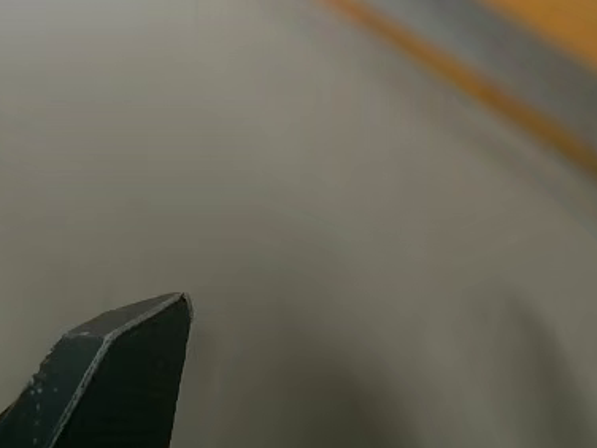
So is the surface at (439, 145) further from the camera than 11 centimeters, would you say? Return JSON.
=> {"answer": true}
How far away from the viewer does the surface at (421, 329) sit? (in centimetres) Return JSON.
=> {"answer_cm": 13}
How far from the camera would you say the surface at (427, 115) is? (in centimetres) Return JSON.
=> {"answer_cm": 19}
So how far away from us is the surface at (410, 326) in this picture? (in centimetres) Return JSON.
=> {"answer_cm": 13}
which is nearer, the surface at (437, 65) or the surface at (62, 401)
Return JSON.
=> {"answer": "surface at (62, 401)"}
The surface at (410, 326) from the surface at (427, 115), distance? (in centimetres) Return JSON.
=> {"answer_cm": 8}
